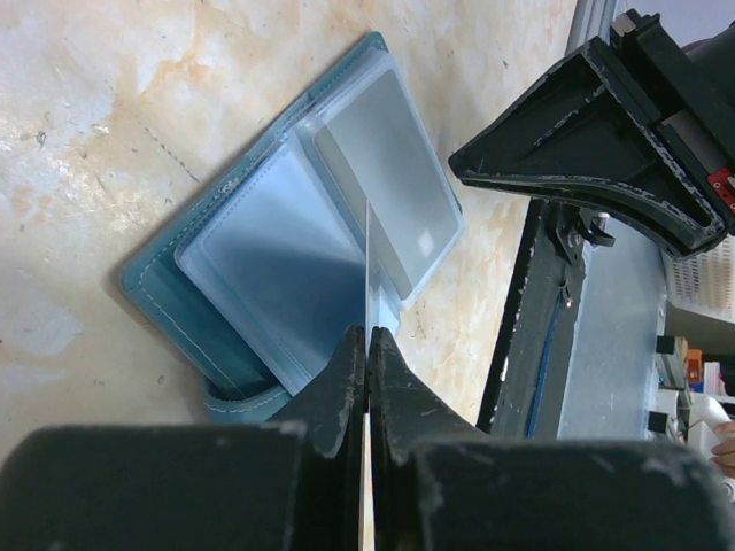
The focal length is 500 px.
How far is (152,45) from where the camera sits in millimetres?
142

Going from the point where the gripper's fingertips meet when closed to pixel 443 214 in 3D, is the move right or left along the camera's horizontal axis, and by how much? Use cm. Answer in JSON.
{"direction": "right", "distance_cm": 3.7}

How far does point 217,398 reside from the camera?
15.5 centimetres

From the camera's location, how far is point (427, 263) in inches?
9.23

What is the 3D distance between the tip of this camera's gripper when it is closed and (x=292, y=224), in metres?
0.048

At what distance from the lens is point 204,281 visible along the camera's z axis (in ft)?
0.455

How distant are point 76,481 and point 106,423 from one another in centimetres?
11.7

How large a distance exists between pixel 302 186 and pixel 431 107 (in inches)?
4.81

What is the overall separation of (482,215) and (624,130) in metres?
0.105

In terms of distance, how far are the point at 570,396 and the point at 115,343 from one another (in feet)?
1.305

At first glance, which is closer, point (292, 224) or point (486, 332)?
point (292, 224)

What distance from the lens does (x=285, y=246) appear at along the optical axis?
16.3 centimetres

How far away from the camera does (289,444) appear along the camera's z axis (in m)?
0.034

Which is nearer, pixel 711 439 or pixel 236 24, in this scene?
pixel 236 24

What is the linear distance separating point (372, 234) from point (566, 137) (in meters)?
0.106

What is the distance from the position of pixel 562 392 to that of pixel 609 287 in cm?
18.6

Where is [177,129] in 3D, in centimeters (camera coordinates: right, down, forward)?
(-5.7, -4.4, 14.9)

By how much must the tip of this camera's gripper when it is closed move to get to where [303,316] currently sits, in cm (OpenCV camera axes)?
(-2.2, -0.6, 1.9)

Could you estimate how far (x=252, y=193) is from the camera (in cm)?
15.3

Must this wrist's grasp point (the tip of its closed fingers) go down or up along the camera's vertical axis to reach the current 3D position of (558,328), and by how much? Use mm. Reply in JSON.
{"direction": "down", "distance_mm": 25}

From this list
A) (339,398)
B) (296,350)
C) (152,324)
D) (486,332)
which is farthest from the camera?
(486,332)

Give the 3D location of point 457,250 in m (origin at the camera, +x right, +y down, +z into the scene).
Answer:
(0.052, -0.014, 0.286)

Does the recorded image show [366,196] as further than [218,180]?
Yes

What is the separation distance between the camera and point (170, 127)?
0.147 metres

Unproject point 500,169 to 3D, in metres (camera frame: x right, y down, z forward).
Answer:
(0.066, -0.052, 0.244)

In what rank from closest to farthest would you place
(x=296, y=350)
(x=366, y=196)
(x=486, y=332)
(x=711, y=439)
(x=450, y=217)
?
1. (x=296, y=350)
2. (x=366, y=196)
3. (x=450, y=217)
4. (x=486, y=332)
5. (x=711, y=439)

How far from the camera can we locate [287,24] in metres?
0.183
